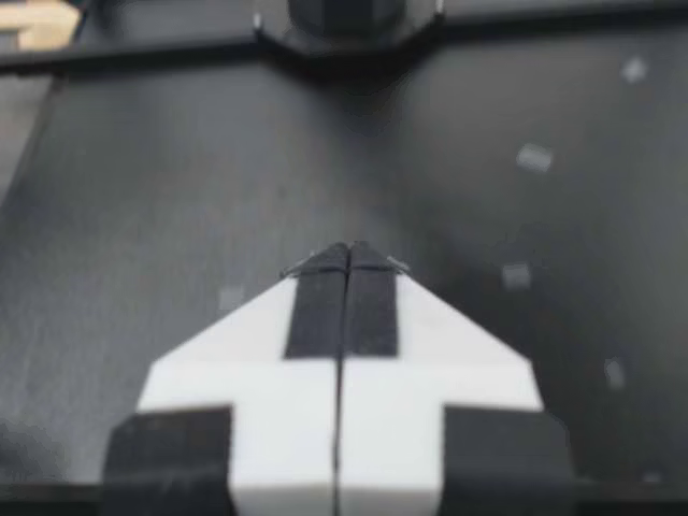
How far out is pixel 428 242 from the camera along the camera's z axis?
53.7 centimetres

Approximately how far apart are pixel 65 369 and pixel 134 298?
7.3 cm

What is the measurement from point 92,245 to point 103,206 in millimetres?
45

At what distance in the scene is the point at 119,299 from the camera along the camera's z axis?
527 mm

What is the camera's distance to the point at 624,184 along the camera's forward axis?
0.56 meters

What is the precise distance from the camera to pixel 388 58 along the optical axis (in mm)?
701

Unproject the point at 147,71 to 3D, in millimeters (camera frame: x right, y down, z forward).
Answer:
(-204, -208, 722)

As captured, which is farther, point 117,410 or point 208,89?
point 208,89

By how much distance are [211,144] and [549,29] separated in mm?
369

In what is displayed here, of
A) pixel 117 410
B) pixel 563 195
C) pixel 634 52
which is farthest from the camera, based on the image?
pixel 634 52

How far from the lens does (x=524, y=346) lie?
47.0cm

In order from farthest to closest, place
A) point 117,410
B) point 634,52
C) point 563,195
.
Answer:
point 634,52 → point 563,195 → point 117,410

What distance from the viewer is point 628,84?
2.112 ft

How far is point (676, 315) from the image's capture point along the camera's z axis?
0.48 meters

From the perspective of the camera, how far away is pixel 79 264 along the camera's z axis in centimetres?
55.4

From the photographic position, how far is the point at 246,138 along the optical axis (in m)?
0.64

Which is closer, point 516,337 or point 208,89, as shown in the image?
point 516,337

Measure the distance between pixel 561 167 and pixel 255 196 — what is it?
26.1cm

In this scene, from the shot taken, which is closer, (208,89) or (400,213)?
(400,213)

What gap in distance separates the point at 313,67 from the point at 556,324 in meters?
0.38

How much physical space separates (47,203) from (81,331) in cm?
15.6

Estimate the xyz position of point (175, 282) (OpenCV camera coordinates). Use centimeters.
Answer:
(-12.8, 1.1, 53.3)

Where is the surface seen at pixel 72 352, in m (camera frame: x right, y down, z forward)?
(-0.196, 0.061, 0.500)
